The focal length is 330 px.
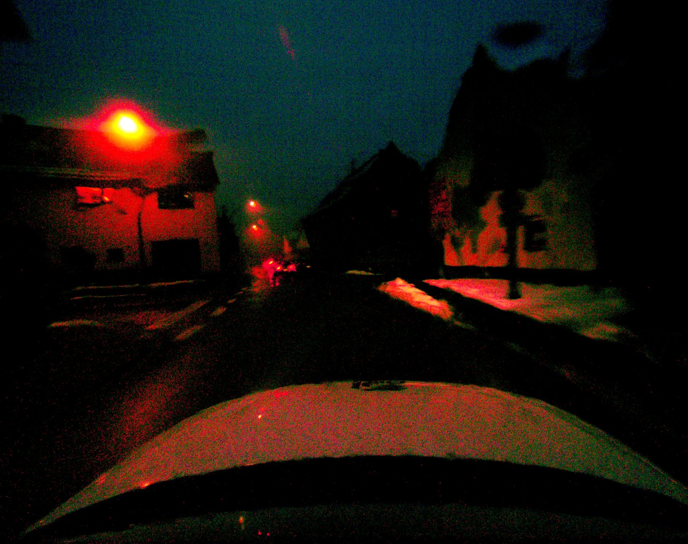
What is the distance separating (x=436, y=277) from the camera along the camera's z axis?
16.6 metres

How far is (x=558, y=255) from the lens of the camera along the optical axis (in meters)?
11.1

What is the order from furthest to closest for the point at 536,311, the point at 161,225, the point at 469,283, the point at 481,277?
the point at 161,225 > the point at 481,277 > the point at 469,283 > the point at 536,311

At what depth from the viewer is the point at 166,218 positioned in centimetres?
2041

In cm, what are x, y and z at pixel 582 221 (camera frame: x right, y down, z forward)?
(786, -164, 1018)

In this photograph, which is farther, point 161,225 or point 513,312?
point 161,225

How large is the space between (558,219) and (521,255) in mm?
2082

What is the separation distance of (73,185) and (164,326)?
15.2 metres

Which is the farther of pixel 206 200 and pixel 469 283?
pixel 206 200

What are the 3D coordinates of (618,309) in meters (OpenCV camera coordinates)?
(5.97, 0.81, 6.75)

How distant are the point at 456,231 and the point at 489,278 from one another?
3031 millimetres

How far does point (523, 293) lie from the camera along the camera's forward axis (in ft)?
29.3

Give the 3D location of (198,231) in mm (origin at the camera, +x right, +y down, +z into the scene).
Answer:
(-8835, -2447, 21080)

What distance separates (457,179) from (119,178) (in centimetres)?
1810

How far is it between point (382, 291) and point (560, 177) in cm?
786

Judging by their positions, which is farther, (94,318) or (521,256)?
(521,256)

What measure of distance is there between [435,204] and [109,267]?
17.8 metres

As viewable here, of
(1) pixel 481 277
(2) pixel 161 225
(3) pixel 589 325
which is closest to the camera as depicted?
(3) pixel 589 325

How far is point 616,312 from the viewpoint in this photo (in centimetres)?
662

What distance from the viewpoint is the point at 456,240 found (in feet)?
53.1

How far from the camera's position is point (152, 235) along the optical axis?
66.1 ft

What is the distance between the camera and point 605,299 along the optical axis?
766 cm

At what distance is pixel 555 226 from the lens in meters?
11.1
